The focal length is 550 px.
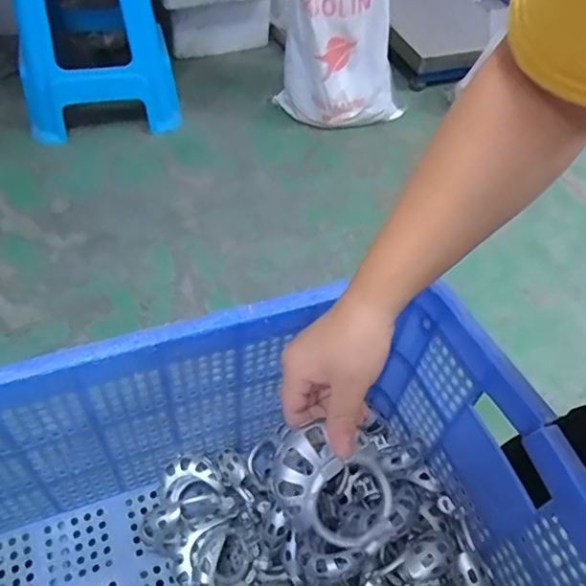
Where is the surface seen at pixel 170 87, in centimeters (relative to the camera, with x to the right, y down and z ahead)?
(-32.2, -54.1, 144.9)

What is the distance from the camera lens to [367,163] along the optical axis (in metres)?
1.504

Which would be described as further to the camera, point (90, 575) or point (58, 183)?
point (58, 183)

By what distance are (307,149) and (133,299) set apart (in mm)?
650

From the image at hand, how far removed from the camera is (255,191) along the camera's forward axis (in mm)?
1465

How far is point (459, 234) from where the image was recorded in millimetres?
375

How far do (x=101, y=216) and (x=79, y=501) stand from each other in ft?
2.896

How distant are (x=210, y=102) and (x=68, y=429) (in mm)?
1355

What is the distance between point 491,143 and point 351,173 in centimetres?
116.2

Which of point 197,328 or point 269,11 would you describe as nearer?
point 197,328

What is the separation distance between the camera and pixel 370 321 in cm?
38.4

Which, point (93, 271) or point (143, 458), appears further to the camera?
point (93, 271)

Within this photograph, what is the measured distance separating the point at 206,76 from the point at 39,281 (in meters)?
0.826

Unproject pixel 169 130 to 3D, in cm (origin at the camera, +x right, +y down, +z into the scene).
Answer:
(-34.8, -45.5, 154.4)

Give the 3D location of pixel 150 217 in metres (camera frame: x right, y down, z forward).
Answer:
(-0.354, -0.187, 1.370)

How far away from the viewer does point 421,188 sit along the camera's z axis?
37.8 centimetres

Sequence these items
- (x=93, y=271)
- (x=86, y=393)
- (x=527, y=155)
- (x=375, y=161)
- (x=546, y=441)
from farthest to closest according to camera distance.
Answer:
(x=375, y=161) → (x=93, y=271) → (x=86, y=393) → (x=546, y=441) → (x=527, y=155)

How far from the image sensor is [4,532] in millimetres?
602

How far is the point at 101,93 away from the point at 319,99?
578 mm

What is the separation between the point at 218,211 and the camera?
1.407 metres

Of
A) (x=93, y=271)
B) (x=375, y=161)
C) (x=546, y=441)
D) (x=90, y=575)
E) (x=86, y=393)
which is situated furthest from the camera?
(x=375, y=161)

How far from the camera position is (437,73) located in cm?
155.9

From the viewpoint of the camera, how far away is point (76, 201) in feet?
4.498
